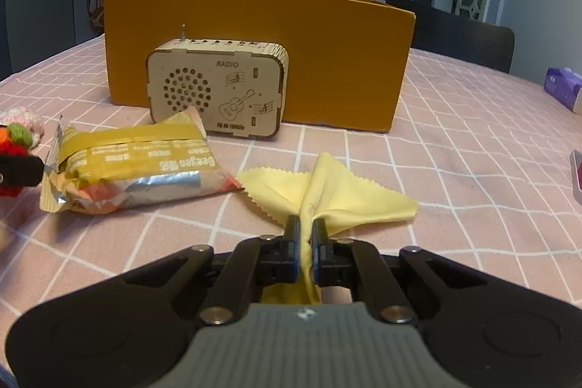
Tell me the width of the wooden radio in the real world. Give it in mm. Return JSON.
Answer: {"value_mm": 76}
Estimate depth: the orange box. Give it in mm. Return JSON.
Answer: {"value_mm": 246}
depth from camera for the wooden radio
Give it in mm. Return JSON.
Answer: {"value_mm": 228}
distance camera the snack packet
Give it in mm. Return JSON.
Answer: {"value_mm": 155}
